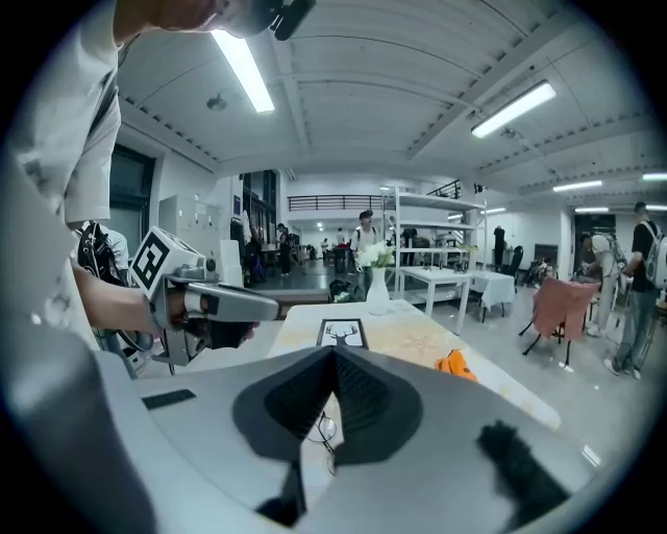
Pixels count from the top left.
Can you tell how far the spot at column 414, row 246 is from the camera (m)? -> 2.672 metres
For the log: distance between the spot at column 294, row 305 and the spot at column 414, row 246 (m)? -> 2.416 metres
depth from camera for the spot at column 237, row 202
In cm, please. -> 334.1 centimetres
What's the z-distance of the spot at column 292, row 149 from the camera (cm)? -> 242.8 centimetres
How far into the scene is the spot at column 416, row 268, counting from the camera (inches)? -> 80.7 inches
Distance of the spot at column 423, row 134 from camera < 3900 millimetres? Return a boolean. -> True
